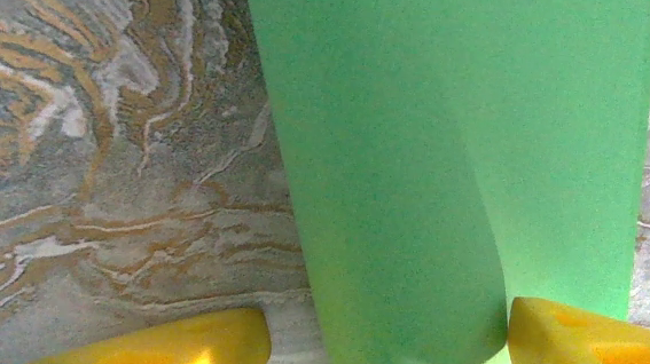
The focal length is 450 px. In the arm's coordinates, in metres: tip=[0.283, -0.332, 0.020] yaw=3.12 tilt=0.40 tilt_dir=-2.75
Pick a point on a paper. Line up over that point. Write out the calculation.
Paper: pixel (457, 109)
Where the gripper would land: (373, 315)
Offset right in the picture ≈ 0.017 m
Offset up in the picture ≈ 0.043 m
Picture right, in the arm's axes = (cos(yaw), sin(yaw)) = (cos(3.12), sin(3.12)) = (-1.000, 0.022)
Picture up, in the arm's axes = (-sin(yaw), cos(yaw)) = (-0.022, -1.000)
Move = offset right * picture right + offset up * picture up = 0.017 * (-1.000, 0.022) + 0.043 * (-0.022, -1.000) = (-0.018, -0.043) m
Goal = tip + move = (0.283, -0.332) + (-0.018, -0.043) = (0.265, -0.375) m
Length of the move = sqrt((-0.018)^2 + (-0.043)^2) = 0.047 m
Already lined up (within 0.02 m)? 0.047 >= 0.02, so no
